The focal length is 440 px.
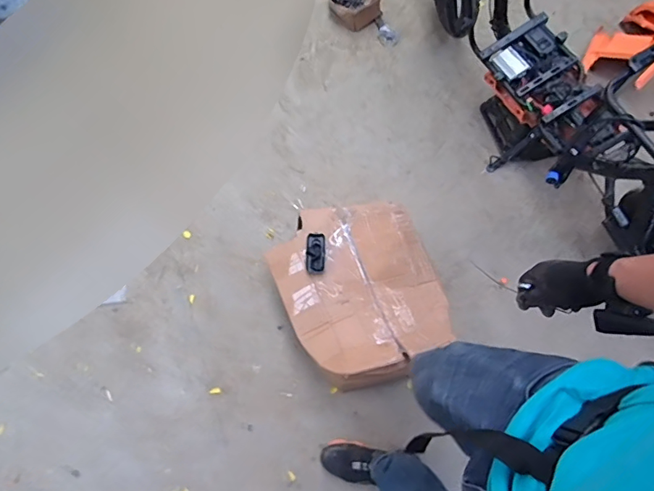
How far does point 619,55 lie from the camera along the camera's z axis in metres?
1.613

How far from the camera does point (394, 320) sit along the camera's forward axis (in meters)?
1.122

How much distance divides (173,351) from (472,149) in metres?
1.204

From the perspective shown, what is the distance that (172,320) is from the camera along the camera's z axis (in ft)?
4.352

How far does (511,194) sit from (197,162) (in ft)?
3.627

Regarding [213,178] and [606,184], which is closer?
[606,184]

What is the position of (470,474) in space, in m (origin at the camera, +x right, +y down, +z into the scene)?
(0.172, 0.275, 0.525)

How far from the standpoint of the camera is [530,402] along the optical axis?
18.60 inches

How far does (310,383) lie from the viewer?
1.274 m

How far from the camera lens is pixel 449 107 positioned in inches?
64.21

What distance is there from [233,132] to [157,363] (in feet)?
2.645

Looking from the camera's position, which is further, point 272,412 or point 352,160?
point 352,160

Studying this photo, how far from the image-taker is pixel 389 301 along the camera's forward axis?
1.144 meters

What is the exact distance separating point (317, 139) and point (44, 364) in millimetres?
1115

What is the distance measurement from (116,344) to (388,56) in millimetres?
1395

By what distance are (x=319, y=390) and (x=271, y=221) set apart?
0.558 m

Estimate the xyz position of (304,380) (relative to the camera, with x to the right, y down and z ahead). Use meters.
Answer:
(-0.066, 0.396, 1.275)

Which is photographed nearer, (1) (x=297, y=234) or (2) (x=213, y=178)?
(1) (x=297, y=234)

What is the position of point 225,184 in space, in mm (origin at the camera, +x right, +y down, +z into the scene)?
(-347, -209, 1487)

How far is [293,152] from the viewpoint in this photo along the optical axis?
1.518 meters

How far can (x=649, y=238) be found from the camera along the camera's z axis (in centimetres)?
121.4
